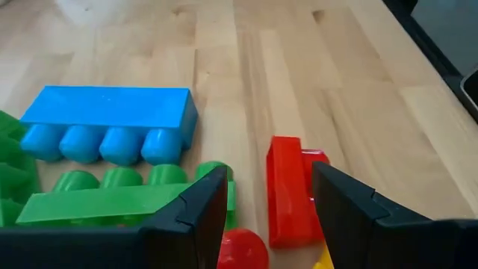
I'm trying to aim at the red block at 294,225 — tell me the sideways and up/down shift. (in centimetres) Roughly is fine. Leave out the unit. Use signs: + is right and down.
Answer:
(2, 3)
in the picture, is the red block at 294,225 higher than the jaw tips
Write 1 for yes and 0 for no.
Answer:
0
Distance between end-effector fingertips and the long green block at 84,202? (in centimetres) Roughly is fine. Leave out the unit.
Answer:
11
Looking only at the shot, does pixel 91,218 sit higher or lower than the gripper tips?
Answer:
lower
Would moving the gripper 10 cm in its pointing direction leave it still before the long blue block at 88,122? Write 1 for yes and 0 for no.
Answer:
0
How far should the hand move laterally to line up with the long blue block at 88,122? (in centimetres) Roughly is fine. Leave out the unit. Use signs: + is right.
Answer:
-12
